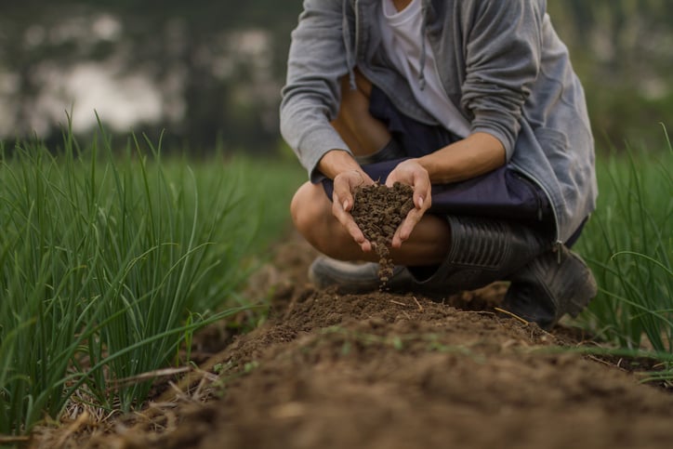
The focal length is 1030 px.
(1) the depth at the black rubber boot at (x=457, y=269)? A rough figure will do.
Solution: About 1.8 m
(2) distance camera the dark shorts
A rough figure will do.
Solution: About 1.8 m
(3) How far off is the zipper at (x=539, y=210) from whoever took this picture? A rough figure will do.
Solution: About 1.8 m
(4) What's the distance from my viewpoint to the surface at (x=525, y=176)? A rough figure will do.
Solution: About 1.8 m
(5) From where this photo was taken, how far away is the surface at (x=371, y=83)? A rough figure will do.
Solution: About 1.9 m
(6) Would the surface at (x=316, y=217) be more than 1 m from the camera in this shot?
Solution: Yes
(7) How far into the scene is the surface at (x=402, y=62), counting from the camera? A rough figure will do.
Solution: About 1.9 m
